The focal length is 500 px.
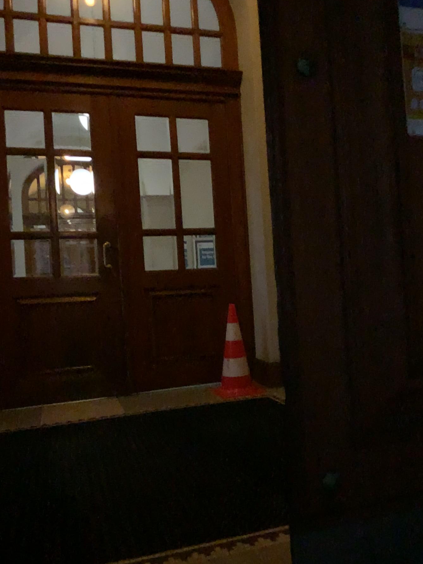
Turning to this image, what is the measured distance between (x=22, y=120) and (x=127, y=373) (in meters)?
2.31

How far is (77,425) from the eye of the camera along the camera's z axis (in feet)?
11.4

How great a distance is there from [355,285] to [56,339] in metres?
3.38

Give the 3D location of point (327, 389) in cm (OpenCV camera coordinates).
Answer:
(30, 28, 132)

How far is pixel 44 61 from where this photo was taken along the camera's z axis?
13.9ft

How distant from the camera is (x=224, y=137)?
472 centimetres

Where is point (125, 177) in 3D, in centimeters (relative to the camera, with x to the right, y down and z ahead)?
(-76, -91, 441)

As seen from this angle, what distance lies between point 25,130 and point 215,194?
5.71 ft

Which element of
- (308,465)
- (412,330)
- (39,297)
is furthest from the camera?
(39,297)

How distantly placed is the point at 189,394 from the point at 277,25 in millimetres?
3403

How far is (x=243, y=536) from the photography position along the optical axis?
5.77ft

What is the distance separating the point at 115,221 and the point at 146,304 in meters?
0.78

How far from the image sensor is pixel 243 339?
15.6 feet

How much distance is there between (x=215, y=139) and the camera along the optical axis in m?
4.76

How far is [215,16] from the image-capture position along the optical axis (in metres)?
4.67

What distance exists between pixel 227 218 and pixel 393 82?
130 inches

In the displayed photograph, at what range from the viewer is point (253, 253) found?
4603 mm

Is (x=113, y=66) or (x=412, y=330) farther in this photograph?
(x=113, y=66)

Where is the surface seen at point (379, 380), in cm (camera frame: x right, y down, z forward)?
(45, 26, 135)

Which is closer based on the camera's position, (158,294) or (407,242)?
(407,242)

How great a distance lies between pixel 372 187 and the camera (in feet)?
4.52

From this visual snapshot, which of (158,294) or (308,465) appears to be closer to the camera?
(308,465)

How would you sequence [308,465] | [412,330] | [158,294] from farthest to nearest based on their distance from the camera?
[158,294] > [412,330] > [308,465]
